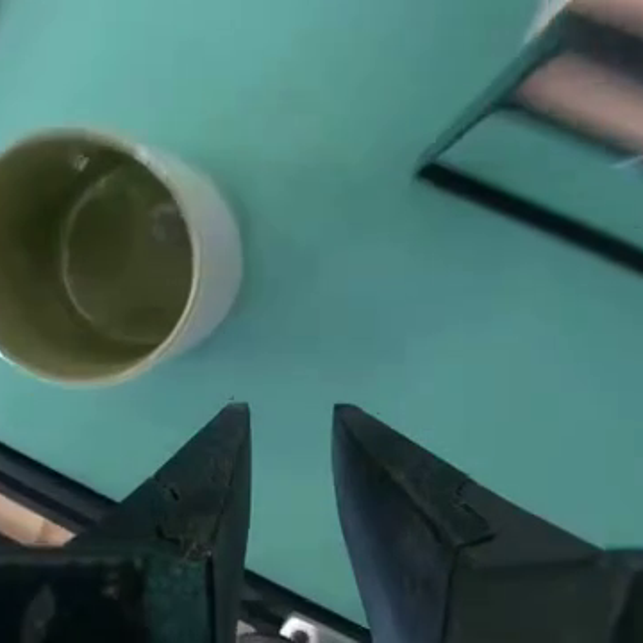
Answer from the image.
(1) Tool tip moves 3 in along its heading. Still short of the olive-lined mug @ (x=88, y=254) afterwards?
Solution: yes
